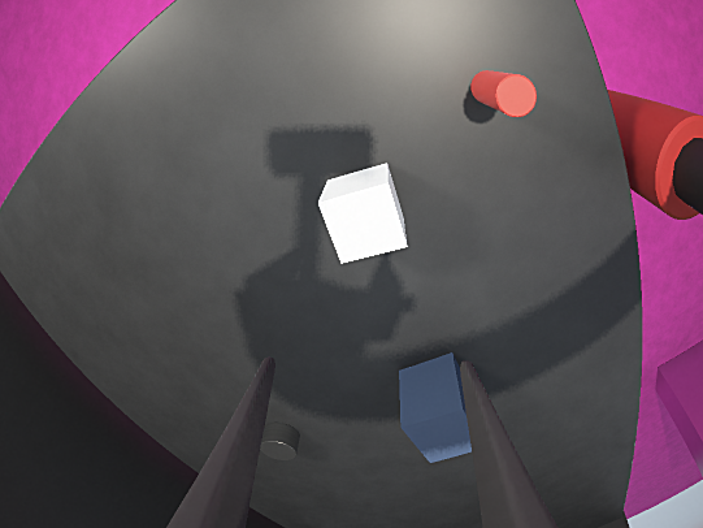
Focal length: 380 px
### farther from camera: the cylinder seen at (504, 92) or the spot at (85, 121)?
spot at (85, 121)

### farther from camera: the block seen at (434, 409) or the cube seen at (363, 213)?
block

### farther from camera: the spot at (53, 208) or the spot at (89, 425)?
spot at (89, 425)

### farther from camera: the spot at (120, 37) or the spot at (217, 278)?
spot at (120, 37)

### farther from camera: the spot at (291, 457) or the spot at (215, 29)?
spot at (291, 457)

